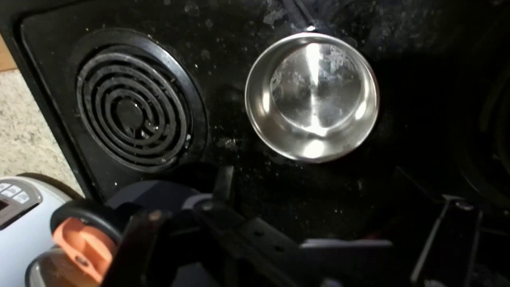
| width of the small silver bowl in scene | 0.111 m |
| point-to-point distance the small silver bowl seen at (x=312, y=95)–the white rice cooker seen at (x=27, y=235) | 0.469 m |
